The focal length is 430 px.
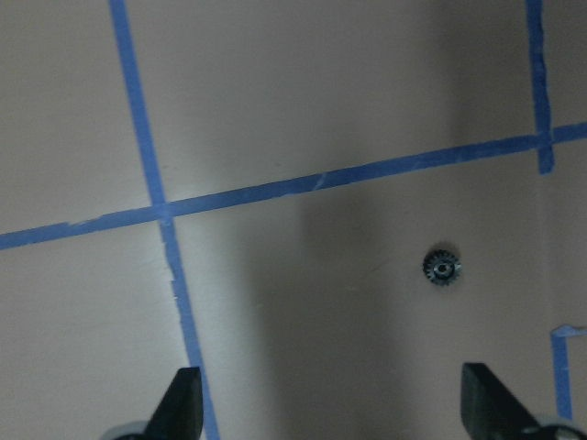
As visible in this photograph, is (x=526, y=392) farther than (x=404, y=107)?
Yes

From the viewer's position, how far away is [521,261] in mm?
274

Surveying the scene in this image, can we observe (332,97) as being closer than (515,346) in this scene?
Yes

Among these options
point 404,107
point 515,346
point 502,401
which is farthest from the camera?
point 515,346

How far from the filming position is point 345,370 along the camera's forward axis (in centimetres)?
29.1

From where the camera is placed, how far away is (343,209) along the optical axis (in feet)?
0.897

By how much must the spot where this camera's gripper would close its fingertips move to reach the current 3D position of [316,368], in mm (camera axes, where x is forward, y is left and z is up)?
(131, -2, -43)

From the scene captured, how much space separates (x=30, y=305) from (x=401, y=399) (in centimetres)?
26.3

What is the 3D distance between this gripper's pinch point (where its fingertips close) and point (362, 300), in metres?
0.126

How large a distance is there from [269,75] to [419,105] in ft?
0.310

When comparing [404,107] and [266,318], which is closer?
[404,107]

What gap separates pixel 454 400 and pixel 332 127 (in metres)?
0.202

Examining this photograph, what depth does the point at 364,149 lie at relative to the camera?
267mm

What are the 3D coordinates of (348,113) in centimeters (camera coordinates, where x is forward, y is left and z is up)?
(26.4, -3.2, 6.7)

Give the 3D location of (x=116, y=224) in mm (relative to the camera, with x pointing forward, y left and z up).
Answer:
(281, 119, -2)

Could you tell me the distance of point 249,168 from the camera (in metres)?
0.272

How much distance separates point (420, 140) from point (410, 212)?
0.045m

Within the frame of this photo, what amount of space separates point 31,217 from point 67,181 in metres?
0.036

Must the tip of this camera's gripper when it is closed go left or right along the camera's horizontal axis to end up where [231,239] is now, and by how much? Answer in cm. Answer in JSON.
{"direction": "left", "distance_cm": 5.5}

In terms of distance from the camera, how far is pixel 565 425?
297 millimetres

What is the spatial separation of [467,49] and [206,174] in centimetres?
17.7

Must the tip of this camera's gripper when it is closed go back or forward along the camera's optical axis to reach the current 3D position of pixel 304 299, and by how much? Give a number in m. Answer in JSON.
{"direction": "forward", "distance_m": 0.124}

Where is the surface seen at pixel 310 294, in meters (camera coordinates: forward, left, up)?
(0.283, -0.010, -0.049)

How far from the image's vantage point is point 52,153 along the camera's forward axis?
276 millimetres

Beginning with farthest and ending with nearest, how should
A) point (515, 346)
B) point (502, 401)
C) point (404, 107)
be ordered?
point (515, 346) → point (404, 107) → point (502, 401)

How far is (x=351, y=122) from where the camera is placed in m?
0.265

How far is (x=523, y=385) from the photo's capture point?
0.943 feet
